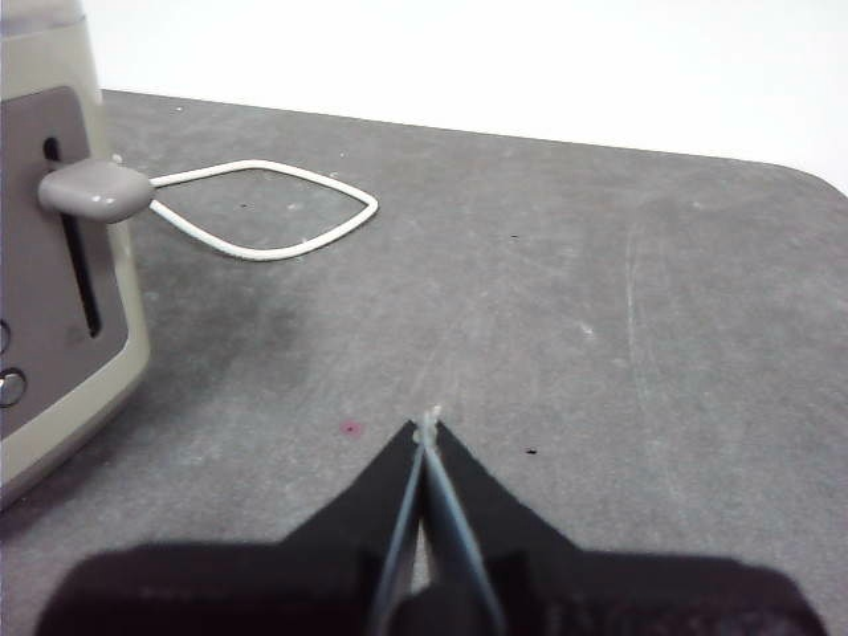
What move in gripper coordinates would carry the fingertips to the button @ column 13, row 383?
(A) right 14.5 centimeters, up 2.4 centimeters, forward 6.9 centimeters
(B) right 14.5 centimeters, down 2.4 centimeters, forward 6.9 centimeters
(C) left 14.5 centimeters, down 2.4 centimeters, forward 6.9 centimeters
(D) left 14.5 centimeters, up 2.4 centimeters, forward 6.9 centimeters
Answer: C
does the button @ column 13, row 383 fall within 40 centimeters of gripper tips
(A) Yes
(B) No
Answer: A
